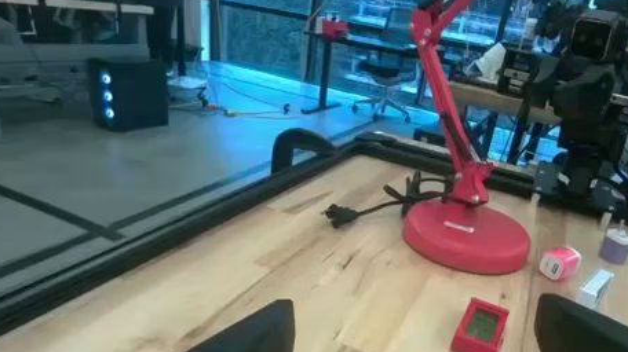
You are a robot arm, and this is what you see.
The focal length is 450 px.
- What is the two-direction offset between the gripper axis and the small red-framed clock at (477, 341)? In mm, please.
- right by 63 mm, down by 138 mm
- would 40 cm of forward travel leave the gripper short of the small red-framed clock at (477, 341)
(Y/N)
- N
